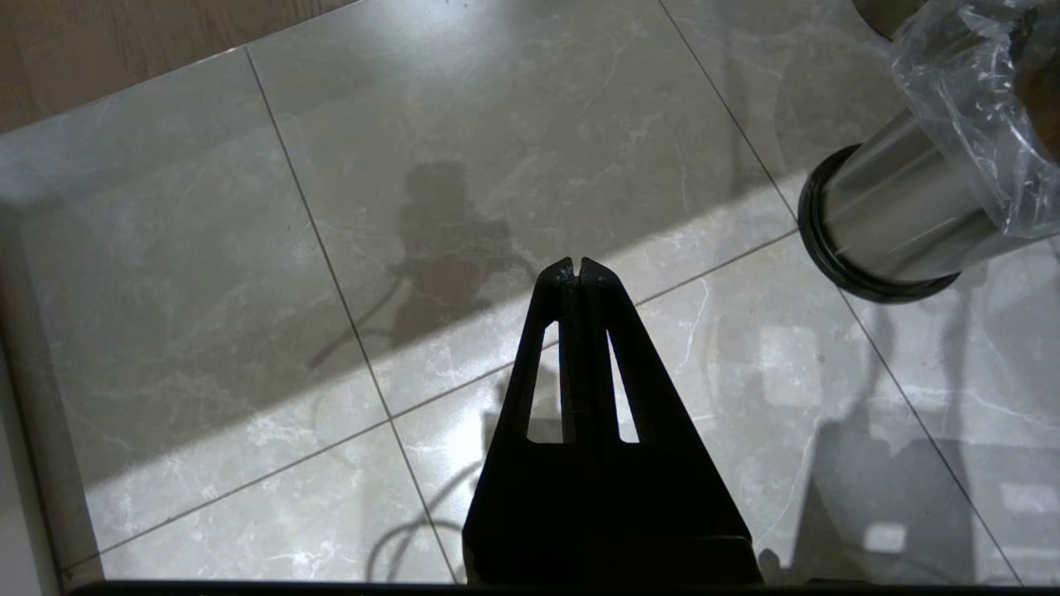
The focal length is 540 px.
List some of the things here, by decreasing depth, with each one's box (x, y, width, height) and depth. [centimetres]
- metal trash can: [798, 0, 262, 303], 46.6 cm
- clear plastic bag: [892, 0, 168, 238], 45.5 cm

